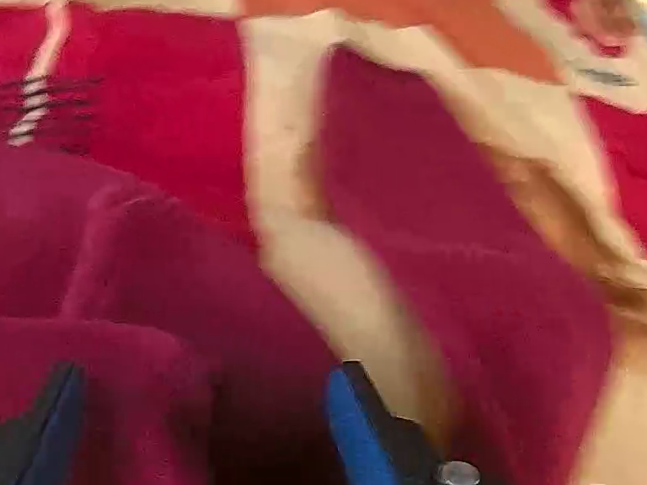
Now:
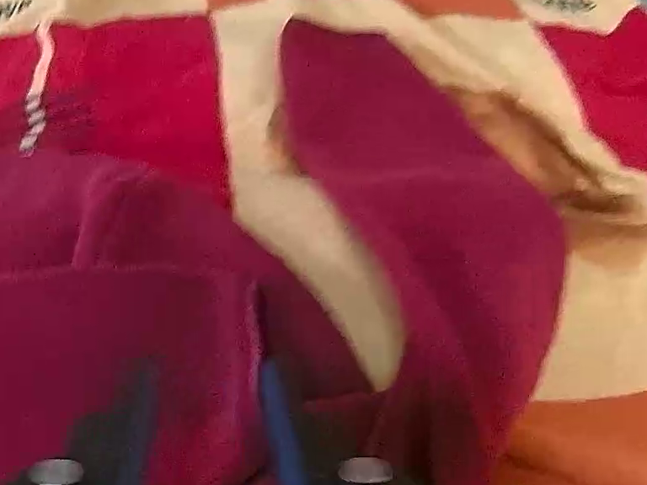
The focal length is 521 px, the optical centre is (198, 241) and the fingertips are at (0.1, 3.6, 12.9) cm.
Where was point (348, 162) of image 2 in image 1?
[382, 215]
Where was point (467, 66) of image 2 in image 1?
[505, 126]
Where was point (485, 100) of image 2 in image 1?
[520, 166]
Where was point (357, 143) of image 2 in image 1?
[392, 195]
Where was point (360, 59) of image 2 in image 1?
[401, 100]
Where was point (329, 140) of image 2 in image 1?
[364, 186]
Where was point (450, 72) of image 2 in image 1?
[487, 131]
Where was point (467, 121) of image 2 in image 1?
[503, 187]
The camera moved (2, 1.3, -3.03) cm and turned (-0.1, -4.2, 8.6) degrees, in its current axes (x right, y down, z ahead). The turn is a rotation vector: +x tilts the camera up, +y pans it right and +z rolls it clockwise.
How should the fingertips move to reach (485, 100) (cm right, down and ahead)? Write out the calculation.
Match in image 1: (520, 166)
Lens distortion: too large to triangulate
Depth: about 26.5 cm
Right of the camera: about 16.9 cm
Down from the camera: about -8.3 cm
From the fingertips = (right, down, depth) - fingertips = (16.9, -8.3, 26.5) - (0.1, 3.6, 12.9) = (16.8, -11.9, 13.6) cm
Is that point where the fingertips would close? no
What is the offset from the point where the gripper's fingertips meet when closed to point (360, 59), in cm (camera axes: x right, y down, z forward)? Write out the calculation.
Match in image 1: (401, 100)
Lens distortion: large, but it mostly cancels out here
Without the rotation = (401, 100) rotated by (0.1, 4.2, -8.6) degrees = (422, 62)
Parallax in x = 422 - 360 = 62 px
Pixels from centre = 422 - 198 = 224 px
Depth = (focal length * move right - pixels from centre * move ahead) / parallax = (521 * 2 - 224 * (-3.03)) / 62 = (1042 - (-678.72)) / 62 = 1720.72 / 62 = 27.8 cm
Right of the camera: about 9.3 cm
Down from the camera: about -10.5 cm
From the fingertips = (right, down, depth) - fingertips = (9.3, -10.5, 27.8) - (0.1, 3.6, 12.9) = (9.2, -14.1, 14.9) cm
Is that point where the fingertips would close? no
